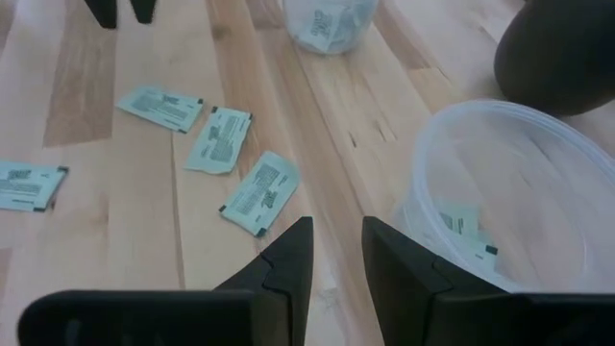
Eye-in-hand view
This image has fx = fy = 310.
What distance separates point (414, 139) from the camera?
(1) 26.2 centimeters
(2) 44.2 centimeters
1
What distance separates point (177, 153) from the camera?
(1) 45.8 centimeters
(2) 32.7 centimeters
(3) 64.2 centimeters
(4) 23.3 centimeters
4
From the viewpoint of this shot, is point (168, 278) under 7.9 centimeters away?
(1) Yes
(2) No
2
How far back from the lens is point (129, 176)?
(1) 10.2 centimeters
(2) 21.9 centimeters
2
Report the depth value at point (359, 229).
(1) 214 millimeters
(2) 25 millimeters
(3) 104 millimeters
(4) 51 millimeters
1
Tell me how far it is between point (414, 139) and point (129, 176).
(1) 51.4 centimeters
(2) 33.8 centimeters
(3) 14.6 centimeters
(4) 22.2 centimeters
4
